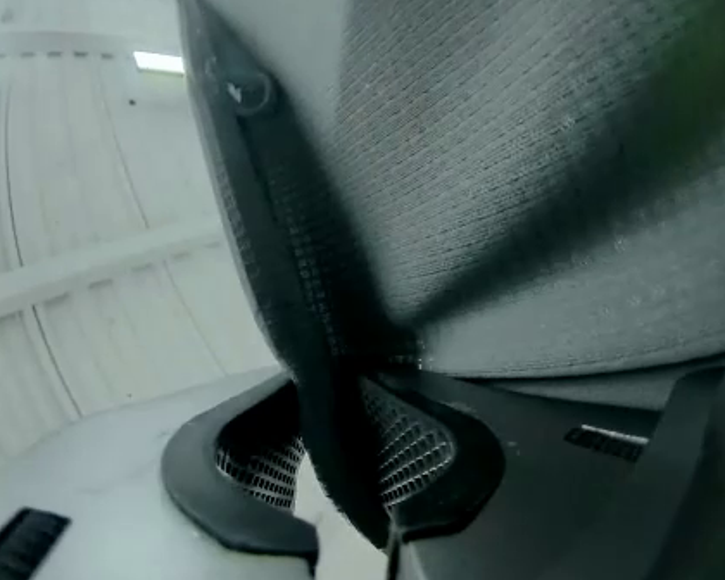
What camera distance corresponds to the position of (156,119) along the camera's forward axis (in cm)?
130.5

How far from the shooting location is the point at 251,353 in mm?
1459

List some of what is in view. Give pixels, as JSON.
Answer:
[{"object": "dark grey garment", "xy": [537, 106]}]

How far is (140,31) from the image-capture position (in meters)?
1.248

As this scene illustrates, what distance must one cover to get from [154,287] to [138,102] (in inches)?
60.38

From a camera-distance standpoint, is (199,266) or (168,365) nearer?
(168,365)

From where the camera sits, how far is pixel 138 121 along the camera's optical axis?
3.921ft

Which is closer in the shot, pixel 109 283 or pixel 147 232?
pixel 109 283

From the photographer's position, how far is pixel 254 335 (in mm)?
1507

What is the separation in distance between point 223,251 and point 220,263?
9.3 centimetres

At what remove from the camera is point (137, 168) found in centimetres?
115.6

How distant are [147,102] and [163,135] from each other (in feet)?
1.308

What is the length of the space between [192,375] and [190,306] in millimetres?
374

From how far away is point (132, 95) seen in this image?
3.816ft

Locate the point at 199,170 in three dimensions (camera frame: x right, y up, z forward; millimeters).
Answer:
(-1167, 835, 1505)

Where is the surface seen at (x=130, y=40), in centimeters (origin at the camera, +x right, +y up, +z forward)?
(-192.4, 203.7, 101.4)

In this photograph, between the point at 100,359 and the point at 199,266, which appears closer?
the point at 100,359

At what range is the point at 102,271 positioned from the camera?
83.2cm
